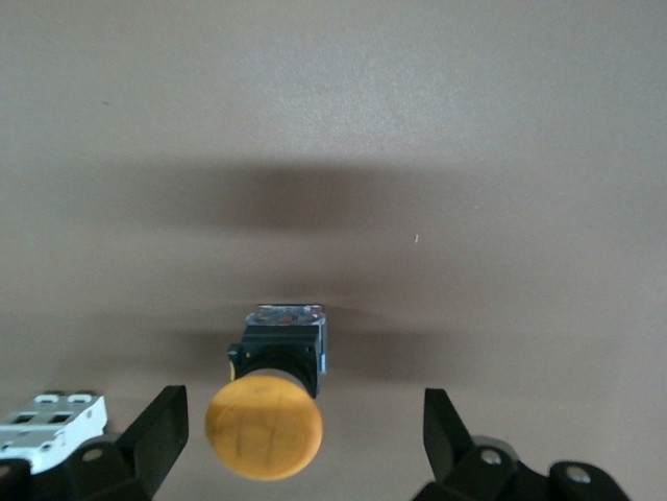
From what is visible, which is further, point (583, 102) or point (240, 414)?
point (583, 102)

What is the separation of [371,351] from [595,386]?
12.2 centimetres

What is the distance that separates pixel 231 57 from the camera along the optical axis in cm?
17.4

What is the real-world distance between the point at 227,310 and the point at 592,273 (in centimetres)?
18.2

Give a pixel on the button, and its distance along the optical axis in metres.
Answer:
(263, 428), 0.124 metres

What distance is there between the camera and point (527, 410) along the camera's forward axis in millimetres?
216

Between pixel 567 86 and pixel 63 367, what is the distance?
0.281 metres

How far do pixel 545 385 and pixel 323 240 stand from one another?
5.56 inches

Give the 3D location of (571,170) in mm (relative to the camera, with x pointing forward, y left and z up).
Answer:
(187, -110, 38)

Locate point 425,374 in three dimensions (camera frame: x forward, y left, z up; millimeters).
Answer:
(210, -47, -64)

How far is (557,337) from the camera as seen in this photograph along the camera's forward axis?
20.6 cm

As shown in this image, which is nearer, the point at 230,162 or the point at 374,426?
the point at 230,162

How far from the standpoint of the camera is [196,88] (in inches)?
6.97

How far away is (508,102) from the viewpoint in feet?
0.588

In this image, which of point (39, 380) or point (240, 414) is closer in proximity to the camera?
point (240, 414)

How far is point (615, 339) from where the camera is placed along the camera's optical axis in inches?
8.14

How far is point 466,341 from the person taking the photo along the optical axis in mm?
206

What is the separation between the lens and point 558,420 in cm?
21.8
